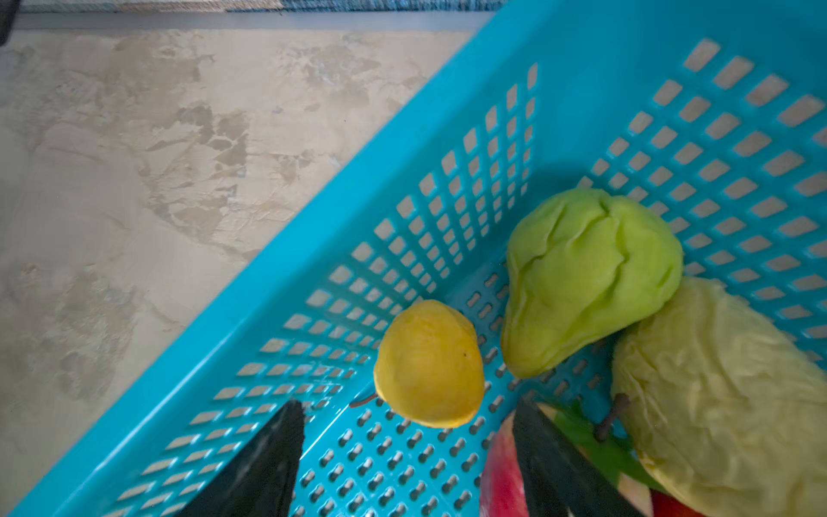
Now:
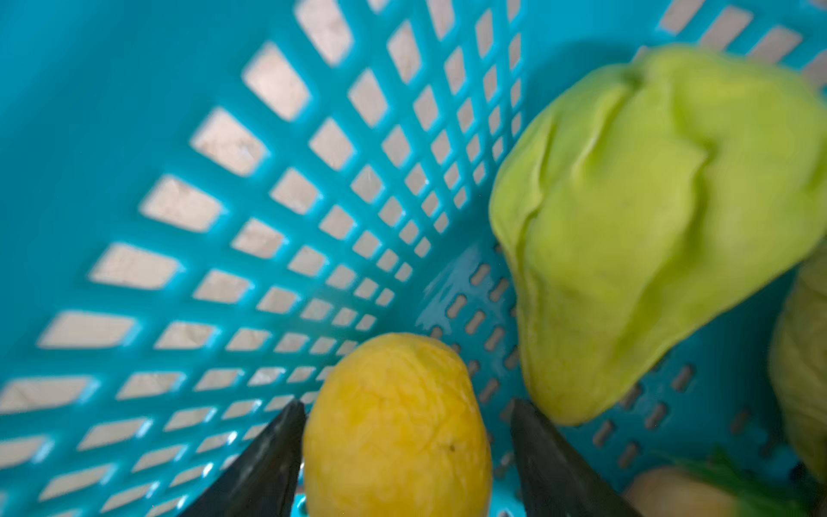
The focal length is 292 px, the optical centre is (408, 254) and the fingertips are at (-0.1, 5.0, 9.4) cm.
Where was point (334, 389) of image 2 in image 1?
[402, 319]
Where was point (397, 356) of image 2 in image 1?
[438, 308]
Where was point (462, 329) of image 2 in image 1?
[476, 315]
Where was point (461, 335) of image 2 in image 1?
[475, 318]
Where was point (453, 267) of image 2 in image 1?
[474, 274]
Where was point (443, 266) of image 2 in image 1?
[468, 273]
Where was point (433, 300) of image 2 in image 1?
[459, 293]
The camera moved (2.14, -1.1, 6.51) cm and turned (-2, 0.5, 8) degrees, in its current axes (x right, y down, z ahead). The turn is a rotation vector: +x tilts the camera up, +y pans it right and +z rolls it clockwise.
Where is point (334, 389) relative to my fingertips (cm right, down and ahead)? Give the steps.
Match in image 1: (402, 319)
Lens distortion: small
Without the rotation = (402, 319) rotated by (2, -0.5, -8) degrees = (408, 309)
Disparity in y = 309 - 389 = -80 px
Pixels from centre = 309 - 254 = 55 px
Depth = (focal length * move down - pixels from centre * move ahead) / disparity = (292 * (-1.1) - 55 * 6.51) / (-80) = (-321.2 - 358.05) / (-80) = -679.25 / (-80) = 8.5 cm
Right of the camera ≈ -2.2 cm
Down from the camera ≈ 3.7 cm
Offset = (right, down, depth) - fingertips = (-2.2, 3.7, 8.5) - (-0.1, 5.0, 9.4) = (-2.1, -1.3, -0.9) cm
Is that point where the fingertips would close? maybe
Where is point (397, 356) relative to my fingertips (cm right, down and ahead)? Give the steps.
Match in image 1: (438, 308)
Lens distortion: small
Without the rotation = (438, 308) rotated by (2, -0.5, -8) degrees = (442, 293)
Disparity in y = 293 - 356 = -63 px
Pixels from centre = 293 - 254 = 39 px
Depth = (focal length * move down - pixels from centre * move ahead) / disparity = (292 * (-1.1) - 39 * 6.51) / (-63) = (-321.2 - 253.89) / (-63) = -575.09 / (-63) = 9.1 cm
Right of the camera ≈ -0.4 cm
Down from the camera ≈ 3.0 cm
Offset = (right, down, depth) - fingertips = (-0.4, 3.0, 9.1) - (-0.1, 5.0, 9.4) = (-0.3, -2.0, -0.3) cm
Is that point where the fingertips would close? no
